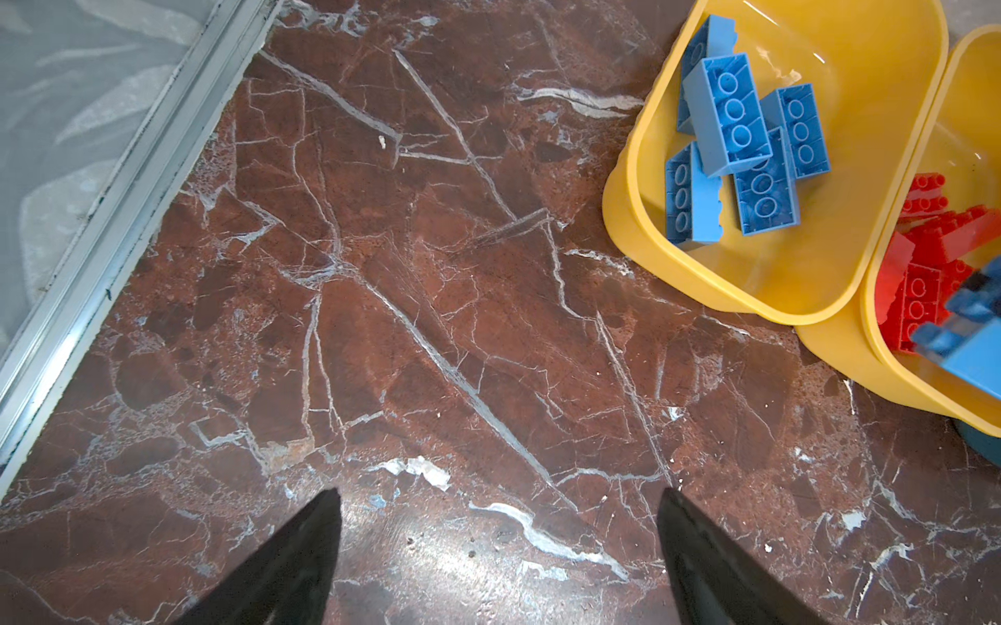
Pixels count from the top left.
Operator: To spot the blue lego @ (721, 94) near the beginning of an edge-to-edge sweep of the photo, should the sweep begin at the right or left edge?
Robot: right
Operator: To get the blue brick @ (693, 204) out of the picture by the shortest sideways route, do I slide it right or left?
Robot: right
